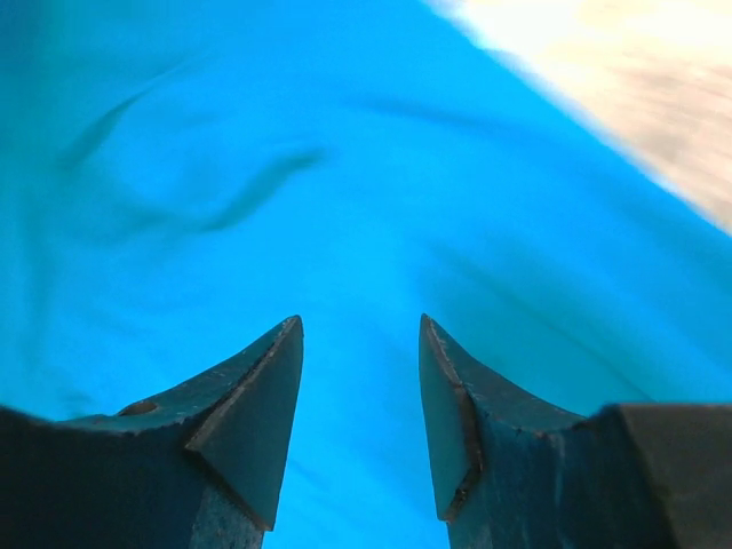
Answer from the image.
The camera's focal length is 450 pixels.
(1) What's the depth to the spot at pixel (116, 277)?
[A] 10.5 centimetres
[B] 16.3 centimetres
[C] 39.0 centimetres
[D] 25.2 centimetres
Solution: D
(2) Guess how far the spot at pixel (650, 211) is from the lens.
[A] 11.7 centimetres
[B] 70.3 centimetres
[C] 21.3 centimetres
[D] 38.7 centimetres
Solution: C
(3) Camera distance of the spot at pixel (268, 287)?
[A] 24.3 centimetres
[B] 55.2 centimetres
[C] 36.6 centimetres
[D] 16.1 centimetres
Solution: A
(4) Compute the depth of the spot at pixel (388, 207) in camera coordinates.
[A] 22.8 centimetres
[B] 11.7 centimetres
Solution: A
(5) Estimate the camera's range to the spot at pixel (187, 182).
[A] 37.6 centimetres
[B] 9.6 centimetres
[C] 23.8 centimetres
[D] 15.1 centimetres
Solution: C
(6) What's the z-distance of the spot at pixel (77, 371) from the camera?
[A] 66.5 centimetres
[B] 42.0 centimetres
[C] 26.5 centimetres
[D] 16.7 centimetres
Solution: C
